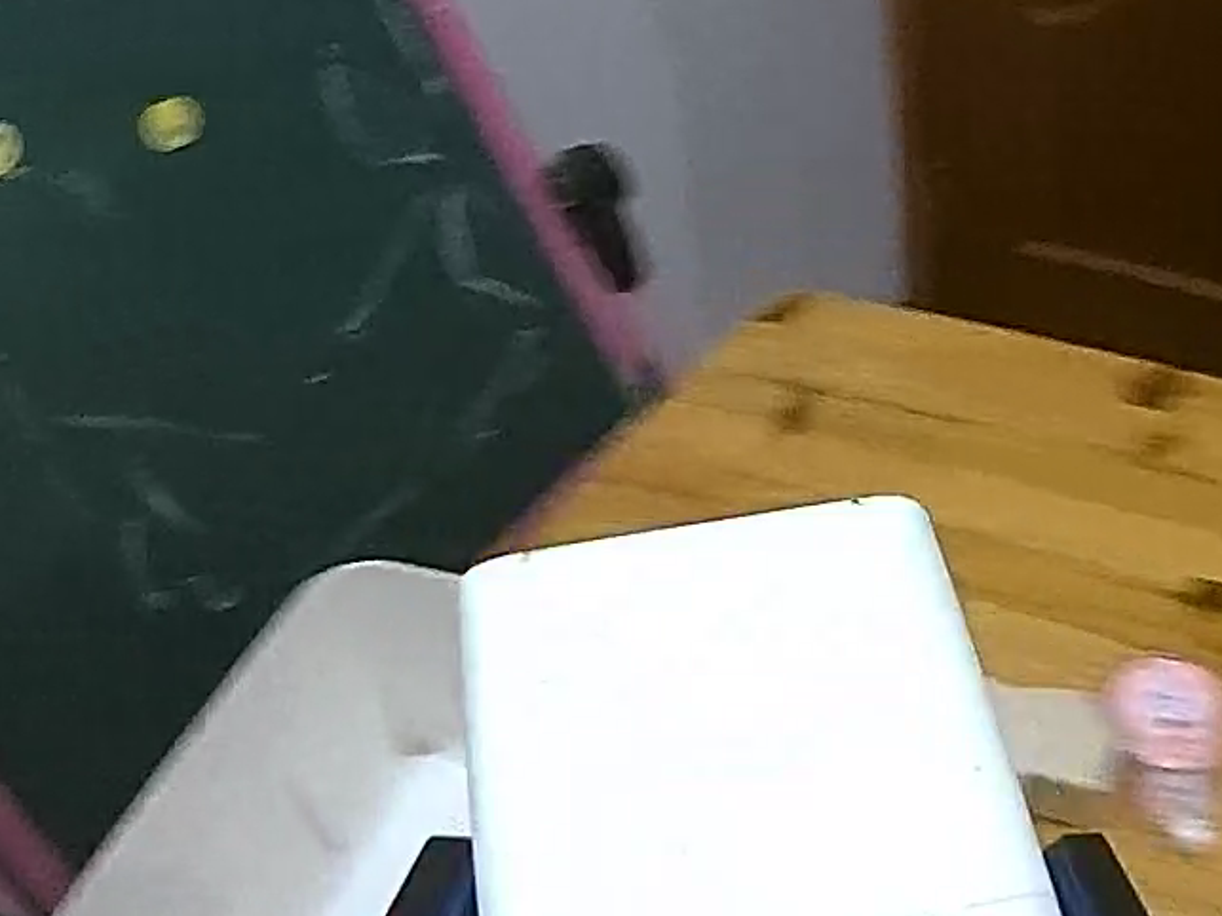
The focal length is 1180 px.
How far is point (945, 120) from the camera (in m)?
1.561
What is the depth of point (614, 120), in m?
1.127
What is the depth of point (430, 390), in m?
0.689
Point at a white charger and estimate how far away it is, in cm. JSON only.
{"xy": [747, 812], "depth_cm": 11.1}
